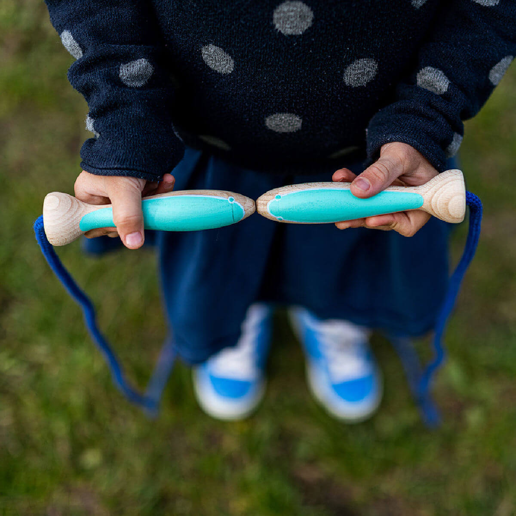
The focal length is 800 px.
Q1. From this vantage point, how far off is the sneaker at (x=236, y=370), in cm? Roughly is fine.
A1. ~86 centimetres

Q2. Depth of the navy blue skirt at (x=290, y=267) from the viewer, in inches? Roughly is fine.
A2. ~28 inches

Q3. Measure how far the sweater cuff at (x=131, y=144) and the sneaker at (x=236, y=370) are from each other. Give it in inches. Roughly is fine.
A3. ~16 inches

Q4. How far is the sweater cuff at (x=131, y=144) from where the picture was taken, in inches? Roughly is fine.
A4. ~20 inches

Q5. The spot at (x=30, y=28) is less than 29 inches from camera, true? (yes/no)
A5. no

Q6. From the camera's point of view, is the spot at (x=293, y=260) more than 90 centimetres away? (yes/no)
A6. no

